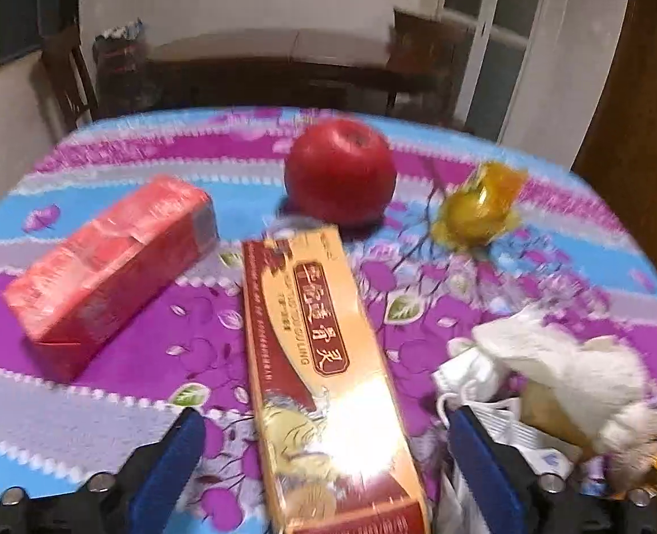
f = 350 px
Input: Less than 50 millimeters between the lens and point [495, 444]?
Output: no
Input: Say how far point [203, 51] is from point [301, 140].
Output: 952 millimeters
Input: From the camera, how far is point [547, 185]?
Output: 418 millimeters.
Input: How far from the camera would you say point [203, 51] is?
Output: Point [203, 51] sits about 887 millimeters away.
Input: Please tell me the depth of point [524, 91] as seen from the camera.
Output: Depth: 1804 millimeters.
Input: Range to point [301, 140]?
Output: Looks like 233 millimeters.
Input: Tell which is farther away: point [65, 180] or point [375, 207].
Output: point [65, 180]
